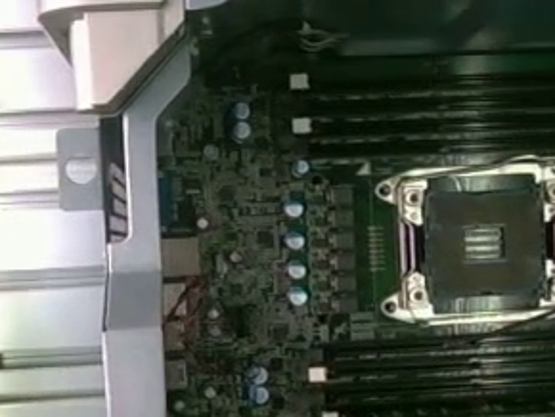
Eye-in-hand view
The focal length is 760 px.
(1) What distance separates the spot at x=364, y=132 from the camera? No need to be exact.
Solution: 37 cm
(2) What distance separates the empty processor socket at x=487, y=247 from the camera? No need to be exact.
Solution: 37 cm
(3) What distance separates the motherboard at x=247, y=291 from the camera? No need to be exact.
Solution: 36 cm
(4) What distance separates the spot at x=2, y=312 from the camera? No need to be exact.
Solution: 37 cm
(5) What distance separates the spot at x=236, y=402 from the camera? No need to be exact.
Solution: 35 cm
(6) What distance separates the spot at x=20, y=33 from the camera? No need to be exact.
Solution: 37 cm
